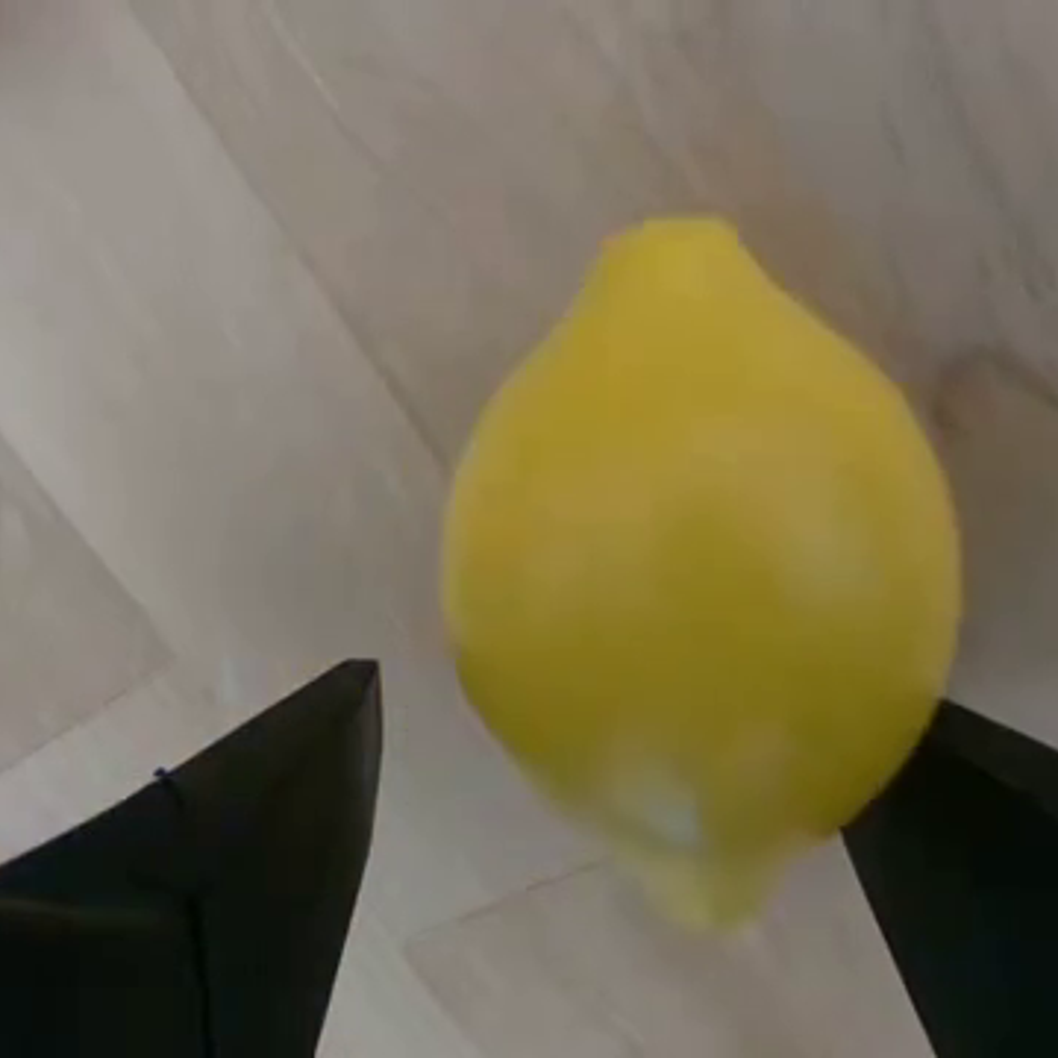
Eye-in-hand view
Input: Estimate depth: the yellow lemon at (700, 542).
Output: Looks like 7.1 cm.
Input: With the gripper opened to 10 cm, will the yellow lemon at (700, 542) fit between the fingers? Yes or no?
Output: yes
